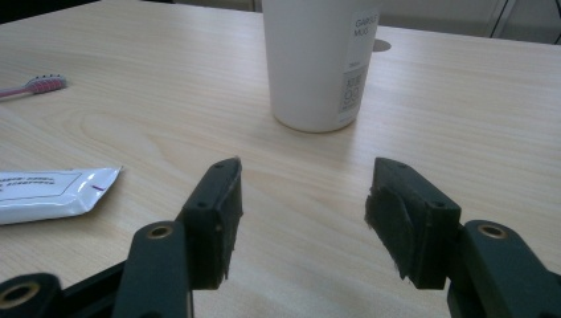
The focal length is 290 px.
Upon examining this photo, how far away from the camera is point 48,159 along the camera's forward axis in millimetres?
199

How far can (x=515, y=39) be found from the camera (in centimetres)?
117.0

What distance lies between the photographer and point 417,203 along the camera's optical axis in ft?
0.244

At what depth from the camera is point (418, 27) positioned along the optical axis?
1274 millimetres

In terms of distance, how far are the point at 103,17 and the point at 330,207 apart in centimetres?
51.9

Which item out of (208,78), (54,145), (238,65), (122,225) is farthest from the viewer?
(238,65)

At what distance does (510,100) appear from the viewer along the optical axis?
0.789ft

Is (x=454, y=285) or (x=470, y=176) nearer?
(x=454, y=285)

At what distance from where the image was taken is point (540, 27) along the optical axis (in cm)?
111.2

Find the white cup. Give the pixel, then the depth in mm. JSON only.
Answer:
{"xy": [320, 62], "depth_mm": 173}

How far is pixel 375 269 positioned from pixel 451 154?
10.7cm

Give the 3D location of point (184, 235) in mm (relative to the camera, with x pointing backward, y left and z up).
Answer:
(-65, 22, -17)

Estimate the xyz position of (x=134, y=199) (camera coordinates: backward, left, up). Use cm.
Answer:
(-16.9, 8.6, -2.4)

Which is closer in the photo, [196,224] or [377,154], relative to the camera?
[196,224]

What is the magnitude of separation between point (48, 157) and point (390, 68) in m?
0.306

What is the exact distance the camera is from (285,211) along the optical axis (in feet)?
0.524

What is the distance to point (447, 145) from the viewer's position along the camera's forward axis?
7.80 inches

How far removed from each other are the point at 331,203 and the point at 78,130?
20.4cm
